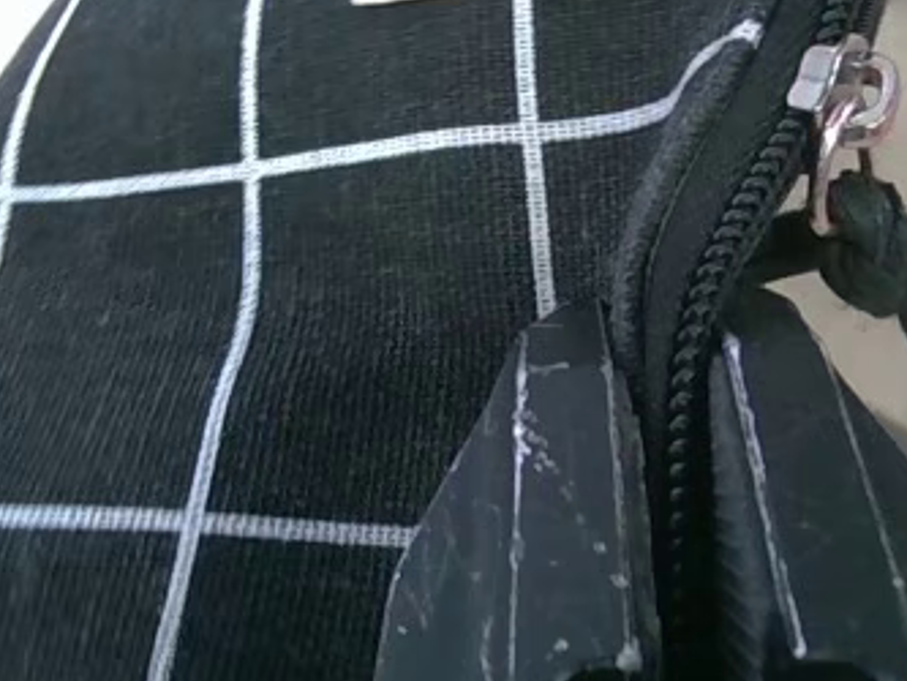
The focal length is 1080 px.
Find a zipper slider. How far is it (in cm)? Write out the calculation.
Pixel: (848, 83)
Opposite edges: (809, 190), (866, 42)
Size in pixels = sqrt((866 - 809)^2 + (190 - 42)^2) = 159 px
Real size: about 1.4 cm
Depth = focal length * real size / size in pixels = 1080 * 1.4 / 159 = 9.5 cm
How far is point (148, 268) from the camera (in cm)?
12.8
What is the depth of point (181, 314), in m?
0.12
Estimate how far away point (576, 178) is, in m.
0.11
